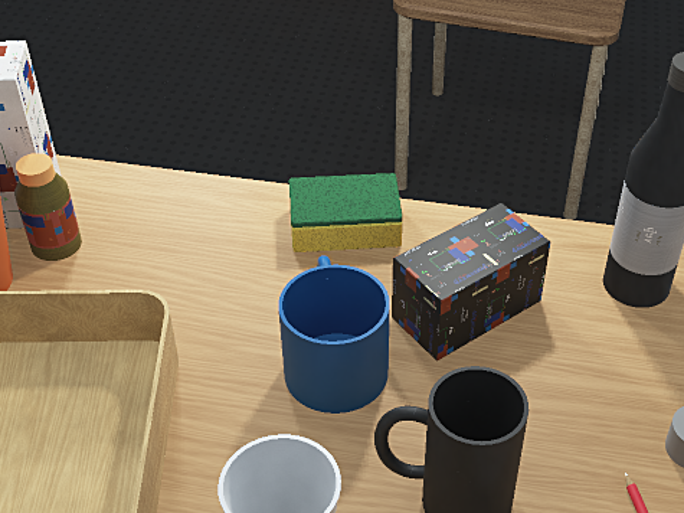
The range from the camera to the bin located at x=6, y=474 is 78.7cm.
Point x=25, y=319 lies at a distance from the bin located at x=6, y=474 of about 13.6cm.
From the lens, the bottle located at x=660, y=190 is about 81.6cm away.
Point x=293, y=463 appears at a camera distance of 71.6cm.
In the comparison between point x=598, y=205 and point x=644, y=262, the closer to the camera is point x=644, y=262.
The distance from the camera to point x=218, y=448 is 80.4cm.
